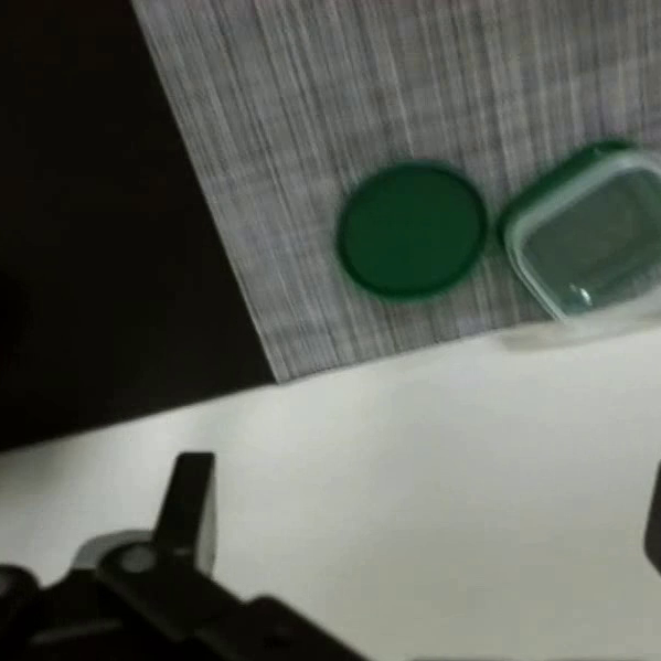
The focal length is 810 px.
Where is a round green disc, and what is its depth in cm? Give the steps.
Position in the image: (412, 230)
Edges: (343, 265), (480, 196)
Size in the image = sqrt((480 - 343)^2 + (265 - 196)^2) = 153 px
Physical size: about 8.5 cm
Distance from the camera = focal length * physical size / size in the image = 810 * 8.5 / 153 = 45.0 cm
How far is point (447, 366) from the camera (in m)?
0.51
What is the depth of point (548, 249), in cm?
46.0
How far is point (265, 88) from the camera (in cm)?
41.6
